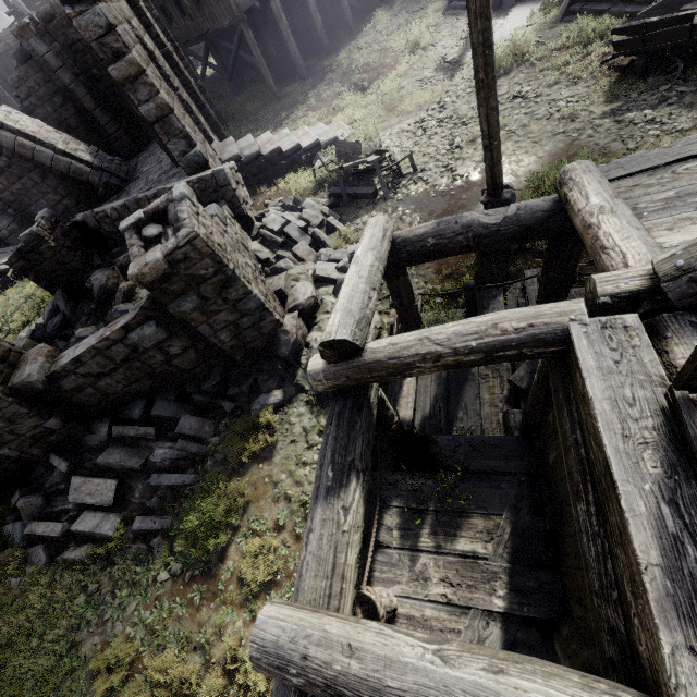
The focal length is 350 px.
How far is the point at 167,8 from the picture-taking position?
867 inches

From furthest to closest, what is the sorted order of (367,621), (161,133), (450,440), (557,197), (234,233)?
(161,133) > (234,233) > (450,440) > (557,197) > (367,621)

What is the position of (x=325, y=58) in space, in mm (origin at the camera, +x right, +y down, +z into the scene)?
(-1425, -17658, 21203)

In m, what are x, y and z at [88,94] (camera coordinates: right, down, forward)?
(-13.16, -12.88, 17.66)

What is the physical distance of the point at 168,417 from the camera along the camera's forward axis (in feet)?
23.9

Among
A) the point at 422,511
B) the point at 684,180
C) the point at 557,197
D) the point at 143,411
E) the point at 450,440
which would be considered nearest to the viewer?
the point at 684,180

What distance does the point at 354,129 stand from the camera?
14234 millimetres

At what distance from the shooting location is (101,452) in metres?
7.05

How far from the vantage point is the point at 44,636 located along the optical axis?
537 cm

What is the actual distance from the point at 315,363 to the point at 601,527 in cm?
249

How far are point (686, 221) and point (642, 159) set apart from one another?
122 cm

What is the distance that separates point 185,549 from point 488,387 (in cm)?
561

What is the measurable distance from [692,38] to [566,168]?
8.48 meters

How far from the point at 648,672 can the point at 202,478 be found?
6644mm

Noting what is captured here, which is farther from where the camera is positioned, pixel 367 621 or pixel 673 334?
pixel 367 621

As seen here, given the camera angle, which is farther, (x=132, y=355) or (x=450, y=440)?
(x=132, y=355)

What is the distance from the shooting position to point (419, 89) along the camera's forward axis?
44.9 feet

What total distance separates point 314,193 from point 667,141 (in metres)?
9.43

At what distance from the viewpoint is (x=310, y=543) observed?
9.97ft

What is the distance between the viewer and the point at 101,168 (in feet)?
52.1

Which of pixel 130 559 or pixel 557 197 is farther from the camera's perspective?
pixel 130 559

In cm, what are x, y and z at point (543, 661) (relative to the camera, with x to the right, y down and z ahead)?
(98, 157, 175)

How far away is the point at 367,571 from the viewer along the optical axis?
416 cm
